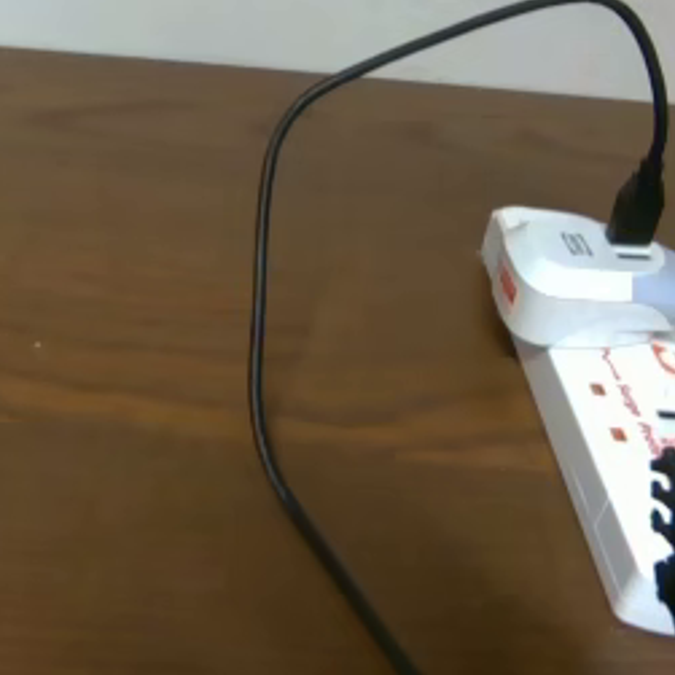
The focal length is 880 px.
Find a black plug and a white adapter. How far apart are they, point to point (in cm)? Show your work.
Black plug: pixel (638, 205), depth ≈ 33.8 cm
White adapter: pixel (590, 297), depth ≈ 32.3 cm
Gap across the image ≈ 4.2 cm
Depth gap = 33.8 − 32.3 = 1.5 cm
Total distance = √(gap across the image² + depth gap²) = √(4.2² + 1.5²) = 4.5 cm
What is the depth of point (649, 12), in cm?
58.3
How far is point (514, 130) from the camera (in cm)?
54.7
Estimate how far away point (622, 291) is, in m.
0.32
